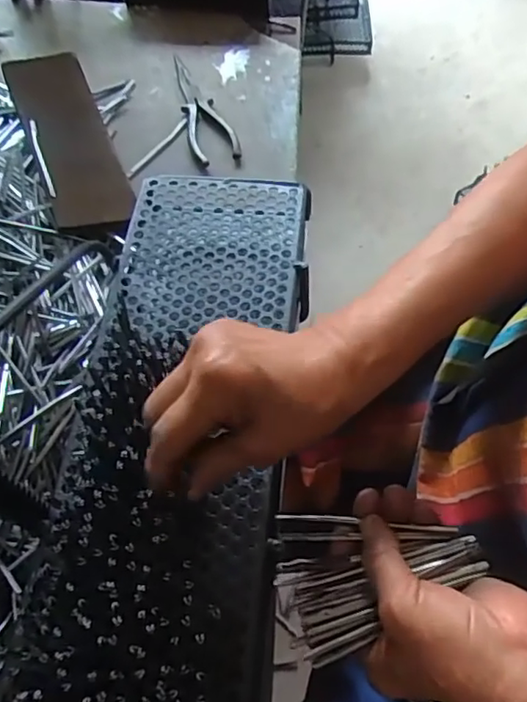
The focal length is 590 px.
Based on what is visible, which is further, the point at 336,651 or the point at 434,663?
the point at 336,651

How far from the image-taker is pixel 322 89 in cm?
152.3

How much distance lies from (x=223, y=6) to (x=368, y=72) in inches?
33.36

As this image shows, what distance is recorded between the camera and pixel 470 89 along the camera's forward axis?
4.645 feet

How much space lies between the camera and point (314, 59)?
4.815 feet

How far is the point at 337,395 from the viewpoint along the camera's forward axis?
0.976 feet

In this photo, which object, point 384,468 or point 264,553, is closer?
point 264,553

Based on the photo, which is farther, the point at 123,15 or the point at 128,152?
the point at 123,15

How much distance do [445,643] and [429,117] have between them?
135.3 centimetres

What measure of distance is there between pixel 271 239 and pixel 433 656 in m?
0.322

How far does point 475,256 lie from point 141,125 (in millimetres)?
480

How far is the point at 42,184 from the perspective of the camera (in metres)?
0.606

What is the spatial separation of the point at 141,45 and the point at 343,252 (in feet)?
2.062

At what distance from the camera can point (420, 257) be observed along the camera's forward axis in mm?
330

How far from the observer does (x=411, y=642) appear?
0.902 feet

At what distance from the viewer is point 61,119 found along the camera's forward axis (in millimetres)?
641

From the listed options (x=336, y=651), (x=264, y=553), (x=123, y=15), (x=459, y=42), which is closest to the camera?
(x=336, y=651)

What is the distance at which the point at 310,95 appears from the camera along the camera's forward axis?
153.4cm

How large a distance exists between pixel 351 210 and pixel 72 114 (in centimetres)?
75.5

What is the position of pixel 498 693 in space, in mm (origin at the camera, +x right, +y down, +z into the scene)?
(101, 147, 251)

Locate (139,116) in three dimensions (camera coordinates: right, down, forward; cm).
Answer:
(-14.3, -26.9, 67.4)

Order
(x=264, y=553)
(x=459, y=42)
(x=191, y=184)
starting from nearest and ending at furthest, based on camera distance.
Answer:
(x=264, y=553) < (x=191, y=184) < (x=459, y=42)

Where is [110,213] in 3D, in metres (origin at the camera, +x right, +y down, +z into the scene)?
(-0.153, -0.138, 0.588)
